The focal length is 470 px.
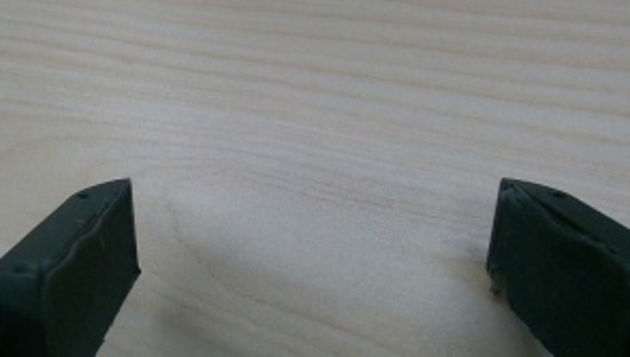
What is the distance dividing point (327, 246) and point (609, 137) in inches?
2.98

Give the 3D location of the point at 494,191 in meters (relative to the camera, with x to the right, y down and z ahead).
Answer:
(0.043, 0.003, 0.116)

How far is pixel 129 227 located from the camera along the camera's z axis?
0.086 meters

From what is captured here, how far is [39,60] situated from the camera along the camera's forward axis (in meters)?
0.151

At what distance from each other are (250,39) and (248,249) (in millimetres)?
73

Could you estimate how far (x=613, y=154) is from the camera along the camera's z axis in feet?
0.392

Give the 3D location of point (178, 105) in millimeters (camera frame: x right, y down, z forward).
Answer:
(-41, -22, 137)

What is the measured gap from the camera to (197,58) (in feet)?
0.480

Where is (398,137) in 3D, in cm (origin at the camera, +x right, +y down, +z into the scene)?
(2.2, -1.1, 12.6)

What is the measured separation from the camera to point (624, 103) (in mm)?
127

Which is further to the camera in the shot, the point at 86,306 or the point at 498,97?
the point at 498,97

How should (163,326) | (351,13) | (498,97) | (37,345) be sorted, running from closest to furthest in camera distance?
1. (37,345)
2. (163,326)
3. (498,97)
4. (351,13)

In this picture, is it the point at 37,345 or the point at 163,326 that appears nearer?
the point at 37,345

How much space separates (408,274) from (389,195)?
0.020 meters

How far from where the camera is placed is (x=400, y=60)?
140 mm

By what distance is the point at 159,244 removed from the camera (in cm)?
11.3

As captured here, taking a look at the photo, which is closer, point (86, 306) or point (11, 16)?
point (86, 306)

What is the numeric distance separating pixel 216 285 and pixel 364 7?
101 mm

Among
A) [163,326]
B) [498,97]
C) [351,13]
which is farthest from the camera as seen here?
[351,13]

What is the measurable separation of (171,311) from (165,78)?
0.075 m

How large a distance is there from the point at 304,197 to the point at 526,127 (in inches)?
2.38

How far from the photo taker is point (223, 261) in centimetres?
11.0

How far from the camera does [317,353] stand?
0.323 ft
